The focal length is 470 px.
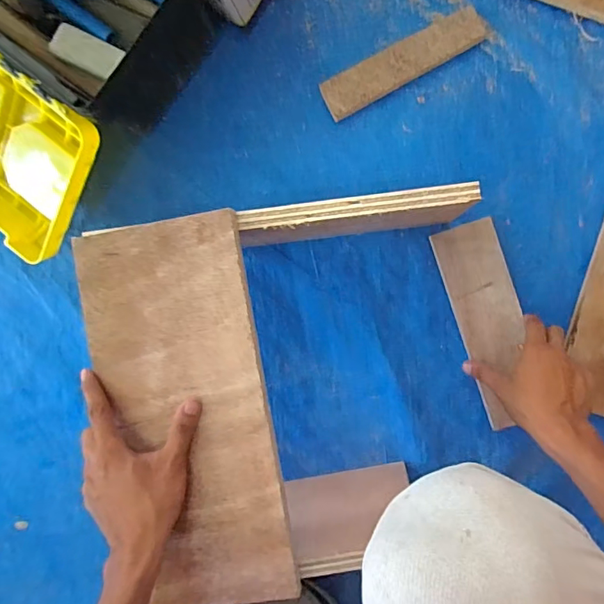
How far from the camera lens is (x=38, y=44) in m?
0.565

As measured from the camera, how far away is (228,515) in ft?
1.509

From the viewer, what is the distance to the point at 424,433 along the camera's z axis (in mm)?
616

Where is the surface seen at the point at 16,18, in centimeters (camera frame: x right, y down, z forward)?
(-33.6, -33.7, 56.5)

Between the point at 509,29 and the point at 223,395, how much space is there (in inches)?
22.13

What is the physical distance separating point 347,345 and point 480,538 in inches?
15.16

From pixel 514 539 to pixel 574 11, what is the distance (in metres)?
0.615

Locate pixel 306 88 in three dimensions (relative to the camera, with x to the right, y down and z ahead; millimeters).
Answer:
(7, -281, 614)

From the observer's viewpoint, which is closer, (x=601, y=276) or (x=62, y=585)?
(x=601, y=276)

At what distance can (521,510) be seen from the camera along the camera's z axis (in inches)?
10.00

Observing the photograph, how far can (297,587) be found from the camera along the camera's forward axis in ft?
1.500

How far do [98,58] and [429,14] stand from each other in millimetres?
409

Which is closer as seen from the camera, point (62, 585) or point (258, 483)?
point (258, 483)

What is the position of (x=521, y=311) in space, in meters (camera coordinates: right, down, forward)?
(0.274, 0.011, 0.580)

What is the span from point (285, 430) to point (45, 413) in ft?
1.090

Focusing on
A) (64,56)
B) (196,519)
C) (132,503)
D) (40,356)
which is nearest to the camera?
(132,503)

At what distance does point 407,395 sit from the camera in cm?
61.0

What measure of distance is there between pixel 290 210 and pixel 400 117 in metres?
0.249

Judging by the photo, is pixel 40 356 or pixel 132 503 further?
pixel 40 356

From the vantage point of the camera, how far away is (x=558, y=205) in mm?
580

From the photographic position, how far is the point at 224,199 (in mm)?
648

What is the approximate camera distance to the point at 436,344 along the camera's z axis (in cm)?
61.3

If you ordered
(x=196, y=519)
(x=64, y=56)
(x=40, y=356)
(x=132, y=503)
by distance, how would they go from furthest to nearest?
(x=40, y=356), (x=64, y=56), (x=196, y=519), (x=132, y=503)
